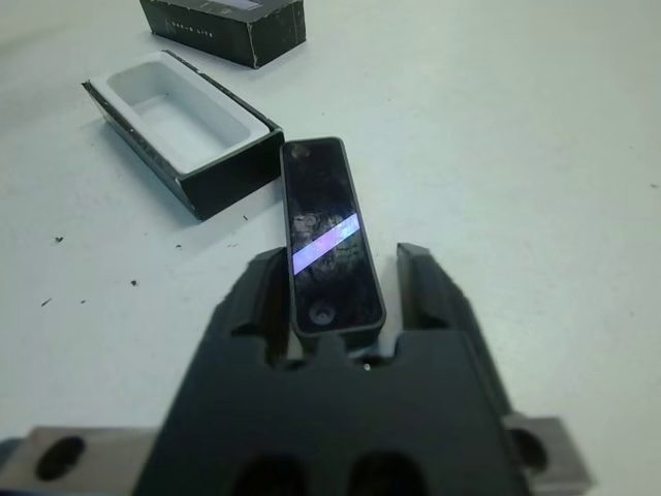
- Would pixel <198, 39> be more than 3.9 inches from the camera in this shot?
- Yes.
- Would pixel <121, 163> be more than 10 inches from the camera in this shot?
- No.
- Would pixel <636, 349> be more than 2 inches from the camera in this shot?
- Yes.
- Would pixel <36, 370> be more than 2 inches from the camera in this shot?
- Yes.
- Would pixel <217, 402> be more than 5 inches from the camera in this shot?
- No.
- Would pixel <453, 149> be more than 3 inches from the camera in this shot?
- Yes.
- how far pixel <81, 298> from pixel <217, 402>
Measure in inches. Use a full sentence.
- The distance of pixel <81, 298> from pixel <217, 402> is about 3.6 inches.
